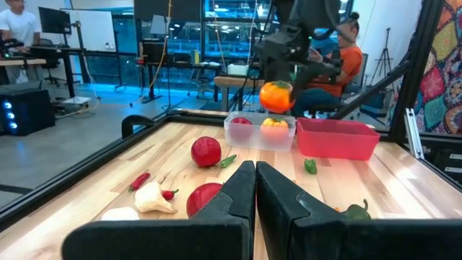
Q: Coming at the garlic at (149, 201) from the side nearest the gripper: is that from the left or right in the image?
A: right
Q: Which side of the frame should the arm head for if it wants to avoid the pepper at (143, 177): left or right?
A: right
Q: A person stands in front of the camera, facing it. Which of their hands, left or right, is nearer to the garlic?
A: right
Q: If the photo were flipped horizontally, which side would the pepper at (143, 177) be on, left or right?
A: right
